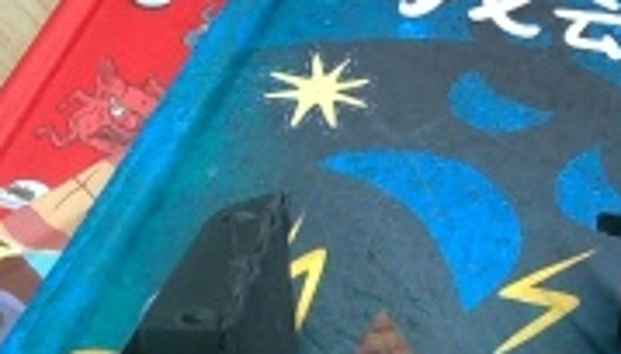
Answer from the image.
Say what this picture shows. A close-up of two illustrated books lying on a surface, one with a blue and dark cover and one with a red cover, with a black gripper finger in front of them.
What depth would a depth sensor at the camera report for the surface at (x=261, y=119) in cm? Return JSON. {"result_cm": 13.2}
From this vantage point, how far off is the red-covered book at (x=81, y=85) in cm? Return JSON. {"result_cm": 16.6}
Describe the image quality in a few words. Blurry and low resolution.
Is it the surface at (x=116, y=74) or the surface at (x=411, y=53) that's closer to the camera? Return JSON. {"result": "surface at (x=411, y=53)"}
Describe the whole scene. A book with a dark and blue cover, decorated with a pale yellow star, blue crescents, yellow lightning bolts and white lettering, fills most of the view. To its left is a red book with cartoon-like drawings, and a bit of light wood-like surface shows in the top left corner. A black gripper finger reaches in from the bottom, and a small dark piece shows at the right edge.
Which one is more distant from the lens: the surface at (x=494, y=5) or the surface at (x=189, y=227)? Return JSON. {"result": "surface at (x=494, y=5)"}
